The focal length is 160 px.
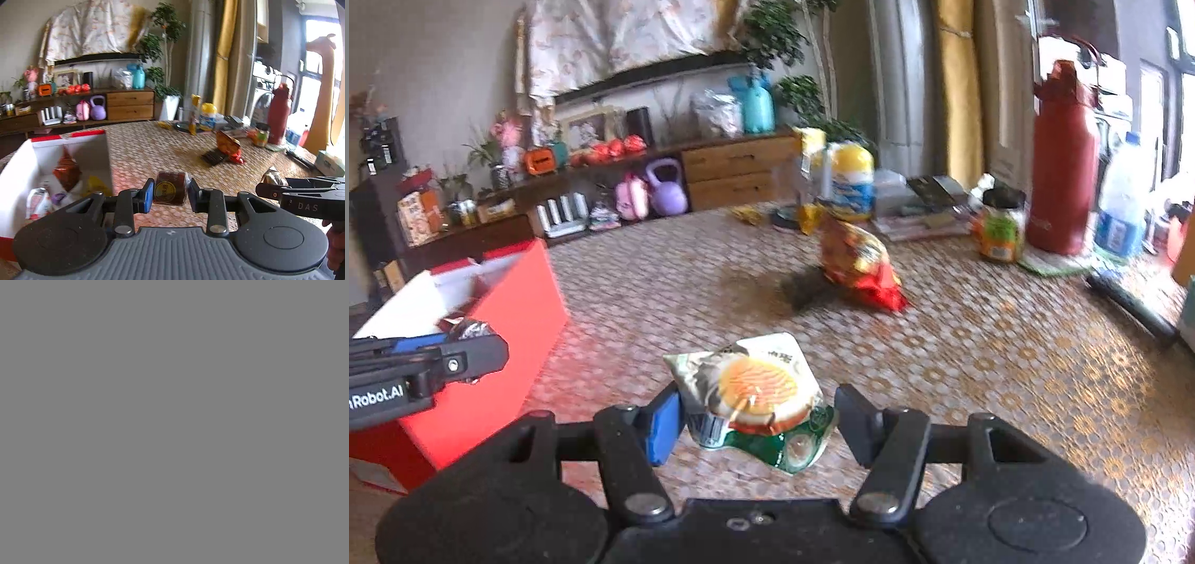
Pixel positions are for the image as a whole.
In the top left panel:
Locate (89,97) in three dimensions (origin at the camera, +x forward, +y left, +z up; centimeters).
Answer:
(152.2, 87.5, 49.2)

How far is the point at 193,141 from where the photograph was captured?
1.833 ft

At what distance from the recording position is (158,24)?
1.411 meters

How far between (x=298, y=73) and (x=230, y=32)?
1.573m

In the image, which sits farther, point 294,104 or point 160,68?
point 294,104

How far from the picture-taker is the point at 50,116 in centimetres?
146.9

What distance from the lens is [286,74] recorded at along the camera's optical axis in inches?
69.88

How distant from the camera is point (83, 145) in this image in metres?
0.332

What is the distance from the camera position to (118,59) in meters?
1.627

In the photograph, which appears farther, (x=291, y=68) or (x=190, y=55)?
(x=291, y=68)

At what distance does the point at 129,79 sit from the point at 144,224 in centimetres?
156.6

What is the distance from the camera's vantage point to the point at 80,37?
1267mm

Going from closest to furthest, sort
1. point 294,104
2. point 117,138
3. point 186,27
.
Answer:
point 117,138 < point 186,27 < point 294,104

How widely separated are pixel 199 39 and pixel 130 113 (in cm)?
109.4

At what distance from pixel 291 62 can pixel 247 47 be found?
112.6cm

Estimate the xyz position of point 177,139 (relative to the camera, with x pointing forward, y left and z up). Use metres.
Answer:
(0.569, -0.021, 0.014)

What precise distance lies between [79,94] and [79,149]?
1.399m

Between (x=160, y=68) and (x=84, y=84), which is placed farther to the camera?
(x=160, y=68)

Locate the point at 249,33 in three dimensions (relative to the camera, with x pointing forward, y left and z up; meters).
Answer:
(1.246, -0.807, 1.141)

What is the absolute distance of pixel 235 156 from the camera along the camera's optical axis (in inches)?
17.43

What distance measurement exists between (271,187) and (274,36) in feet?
8.376

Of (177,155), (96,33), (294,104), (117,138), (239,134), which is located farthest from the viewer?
(294,104)

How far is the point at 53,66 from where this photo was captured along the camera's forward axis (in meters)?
1.293
